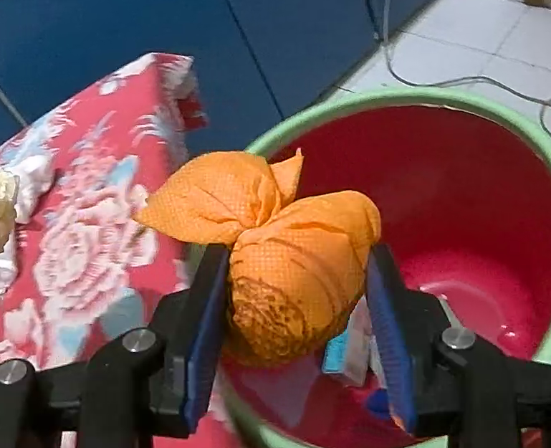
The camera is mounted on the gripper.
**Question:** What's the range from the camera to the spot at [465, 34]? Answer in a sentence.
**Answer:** Relative to the camera, the spot at [465, 34] sits at a depth of 42.9 inches.

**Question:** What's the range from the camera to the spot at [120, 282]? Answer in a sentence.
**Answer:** Relative to the camera, the spot at [120, 282] sits at a depth of 10.2 inches.

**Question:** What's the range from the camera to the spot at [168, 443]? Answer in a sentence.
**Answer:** Relative to the camera, the spot at [168, 443] sits at a depth of 7.4 inches.

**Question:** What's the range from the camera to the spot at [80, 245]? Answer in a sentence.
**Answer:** Relative to the camera, the spot at [80, 245] sits at a depth of 11.6 inches.

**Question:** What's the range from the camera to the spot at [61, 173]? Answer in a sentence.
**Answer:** Relative to the camera, the spot at [61, 173] sits at a depth of 14.3 inches.

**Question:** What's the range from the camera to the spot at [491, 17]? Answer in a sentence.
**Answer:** Relative to the camera, the spot at [491, 17] sits at a depth of 42.8 inches.

